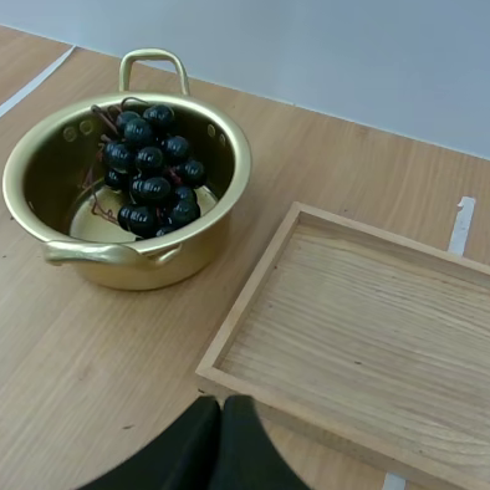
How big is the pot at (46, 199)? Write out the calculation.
True span ≈ 16.0 cm
Opposite edges: (73, 104), (200, 268)
Span in pixels = √((200 - 73)² + (268 - 104)²) = 207 px
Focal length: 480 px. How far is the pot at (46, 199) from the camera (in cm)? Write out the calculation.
Distance = focal length · true span / span in pixels = 480 · 16.0 / 207 = 37.1 cm
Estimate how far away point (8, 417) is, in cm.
29.6
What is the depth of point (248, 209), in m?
0.402
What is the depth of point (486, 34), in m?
0.366
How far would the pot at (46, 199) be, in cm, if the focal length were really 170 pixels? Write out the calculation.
Distance = focal length · true span / span in pixels = 170 · 16.0 / 207 = 13.1 cm
